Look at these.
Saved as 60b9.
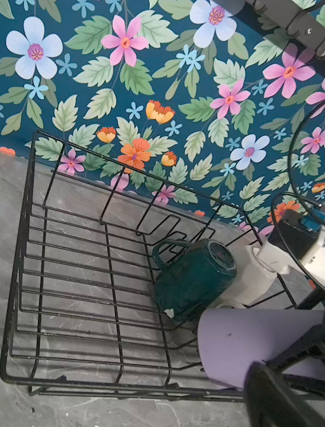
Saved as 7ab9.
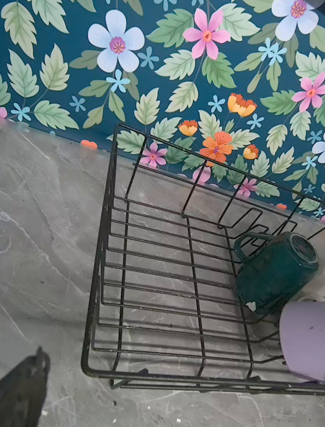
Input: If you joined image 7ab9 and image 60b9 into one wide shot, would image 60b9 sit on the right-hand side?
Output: yes
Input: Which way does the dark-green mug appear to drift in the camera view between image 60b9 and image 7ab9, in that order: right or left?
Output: right
